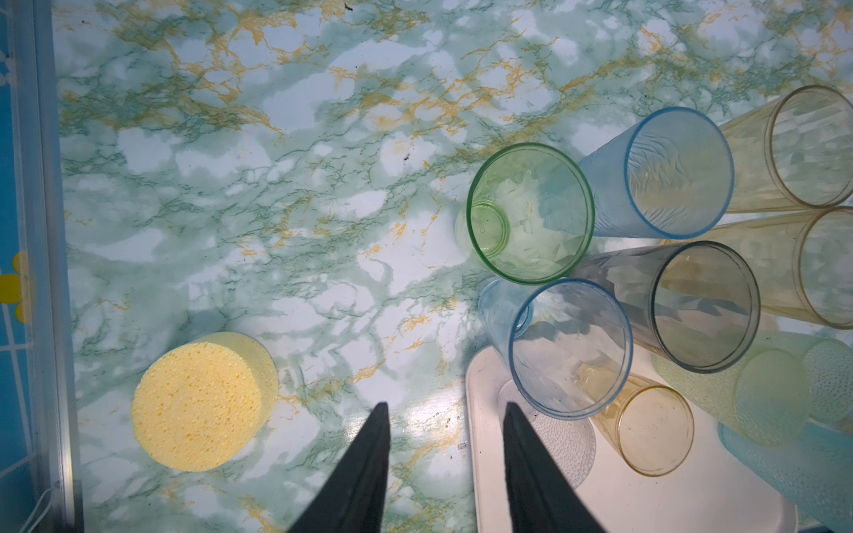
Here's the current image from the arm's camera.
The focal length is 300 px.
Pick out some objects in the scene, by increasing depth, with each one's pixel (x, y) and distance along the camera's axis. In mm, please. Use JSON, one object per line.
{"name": "gray glass", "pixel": [571, 444], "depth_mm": 246}
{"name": "light green textured glass", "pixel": [764, 396], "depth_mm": 247}
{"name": "yellow sponge", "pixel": [197, 405], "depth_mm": 256}
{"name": "amber glass", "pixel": [650, 424], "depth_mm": 262}
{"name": "white tray", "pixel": [711, 491], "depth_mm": 350}

